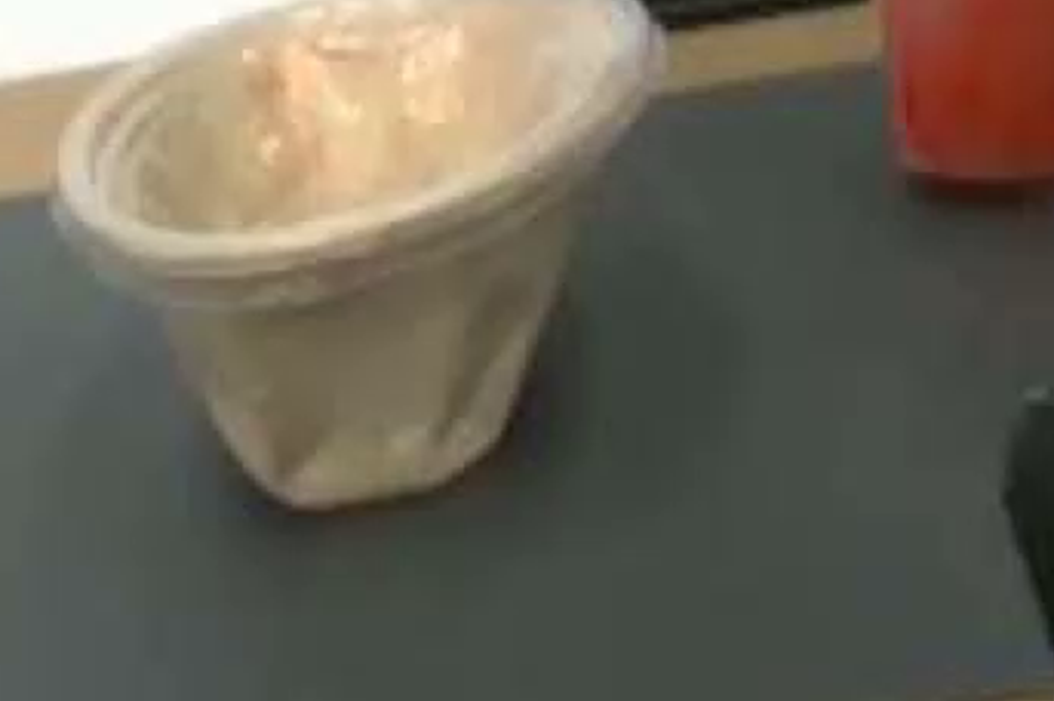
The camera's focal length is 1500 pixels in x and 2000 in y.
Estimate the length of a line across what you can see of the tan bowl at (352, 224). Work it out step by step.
Actual size ~ 14.0 cm
Edges: (179, 356), (640, 7)
Size in the image = sqrt((640 - 179)**2 + (356 - 7)**2) = 578 px
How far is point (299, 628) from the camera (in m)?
0.328
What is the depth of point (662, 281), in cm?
44.8
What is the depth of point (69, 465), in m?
0.419
